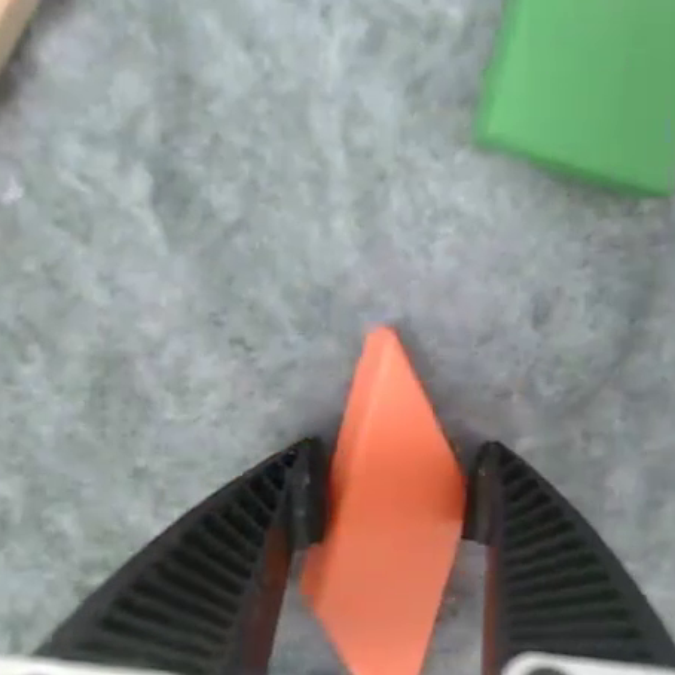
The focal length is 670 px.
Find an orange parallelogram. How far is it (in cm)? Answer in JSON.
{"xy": [376, 576], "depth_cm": 11.5}
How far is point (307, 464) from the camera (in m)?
0.113
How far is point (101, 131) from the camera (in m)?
0.104
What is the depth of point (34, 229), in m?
0.104
